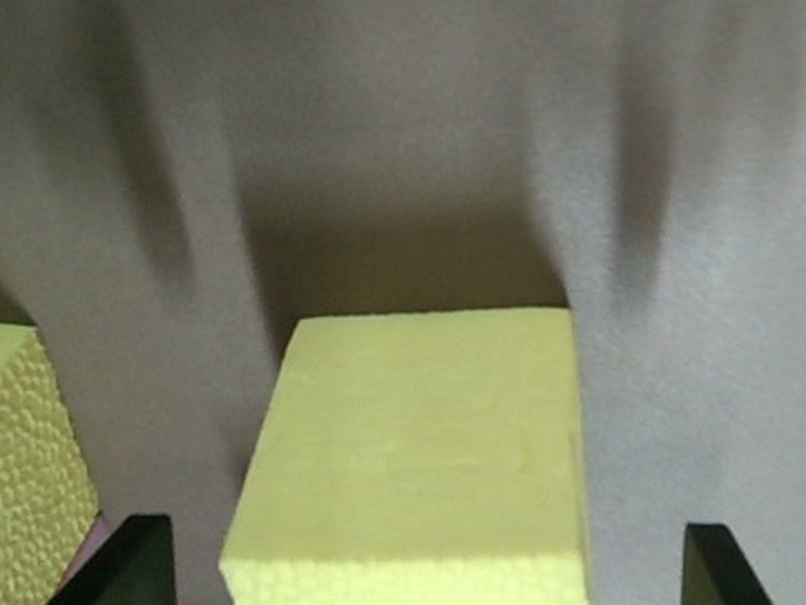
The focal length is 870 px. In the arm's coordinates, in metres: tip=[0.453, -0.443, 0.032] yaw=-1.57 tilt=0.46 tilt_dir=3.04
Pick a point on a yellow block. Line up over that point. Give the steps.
Yellow block: pixel (405, 559)
Spot straight below the gripper: (430, 566)
Offset right in the picture ≈ 0.000 m
Offset up in the picture ≈ 0.031 m
Picture right, in the arm's axes = (cos(yaw), sin(yaw)) = (cos(-1.57), sin(-1.57)) = (0.001, -1.000)
Picture up, in the arm's axes = (-sin(yaw), cos(yaw)) = (1.000, 0.001)
Move = offset right × picture right + offset up × picture up = 0.000 × (0.001, -1.000) + 0.031 × (1.000, 0.001) = (0.031, 0.000) m
New position = tip + move = (0.453, -0.443) + (0.031, 0.000) = (0.484, -0.443) m
Length of the move = √(0.031² + 0.000²) = 0.031 m
Lined up before the move (within 0.02 m)? 0.031 ≥ 0.02, so no
